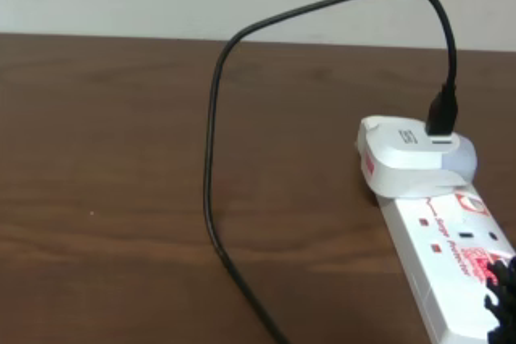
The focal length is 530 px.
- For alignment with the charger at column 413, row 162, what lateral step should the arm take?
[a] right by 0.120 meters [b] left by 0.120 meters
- [a] right by 0.120 meters
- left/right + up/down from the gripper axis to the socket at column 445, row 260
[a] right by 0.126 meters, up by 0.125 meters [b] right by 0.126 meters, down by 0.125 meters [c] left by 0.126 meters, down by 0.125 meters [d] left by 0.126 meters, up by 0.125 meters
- [b] right by 0.126 meters, down by 0.125 meters
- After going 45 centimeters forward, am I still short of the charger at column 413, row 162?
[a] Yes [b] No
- [b] No
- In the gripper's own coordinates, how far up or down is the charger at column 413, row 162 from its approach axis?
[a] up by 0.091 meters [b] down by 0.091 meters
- [b] down by 0.091 meters
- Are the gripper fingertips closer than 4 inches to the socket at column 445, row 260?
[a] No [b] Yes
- [a] No
